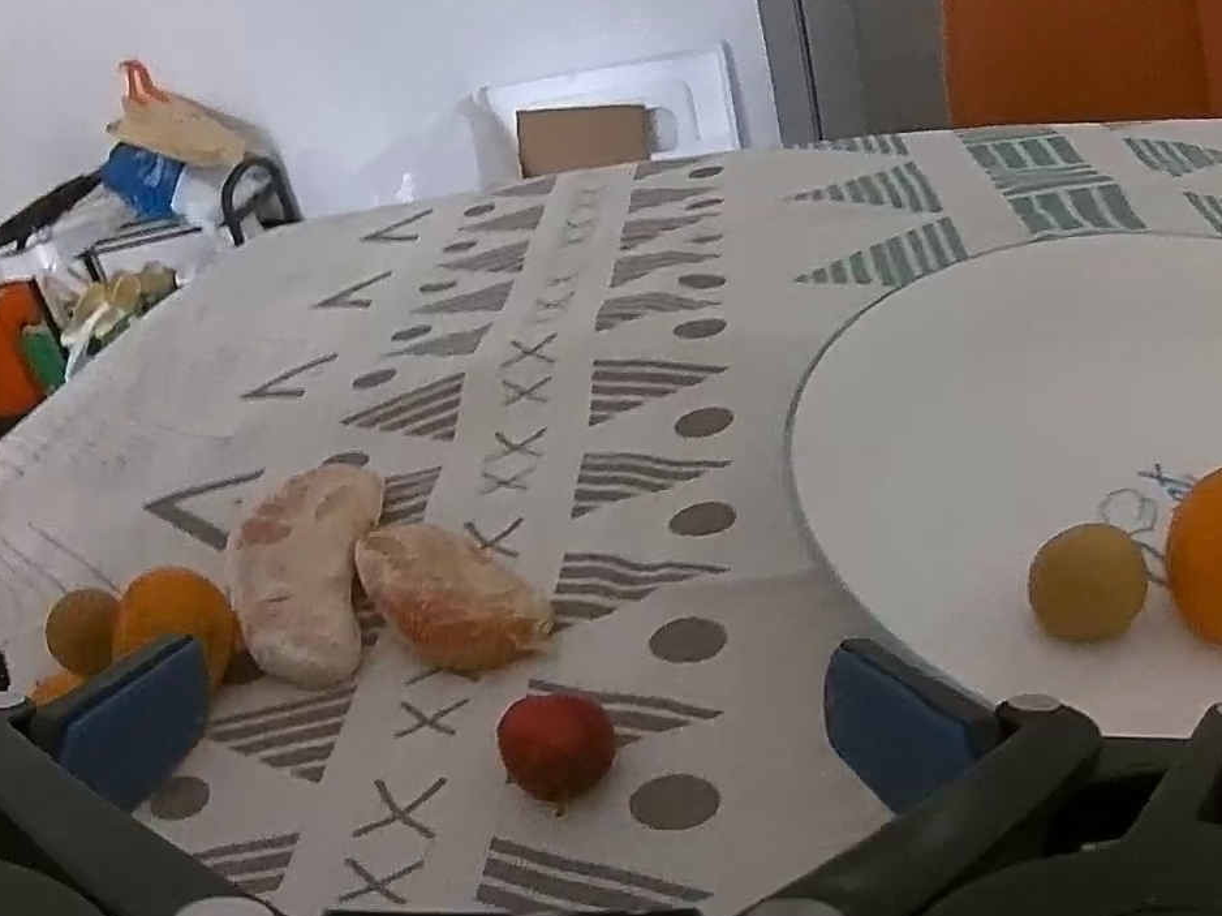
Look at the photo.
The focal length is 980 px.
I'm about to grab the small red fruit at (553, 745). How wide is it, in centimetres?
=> 2.4 cm
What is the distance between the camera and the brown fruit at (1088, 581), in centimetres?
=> 18.2 cm
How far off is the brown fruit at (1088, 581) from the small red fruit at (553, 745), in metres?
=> 0.121 m
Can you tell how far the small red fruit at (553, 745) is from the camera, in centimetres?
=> 19.6 cm
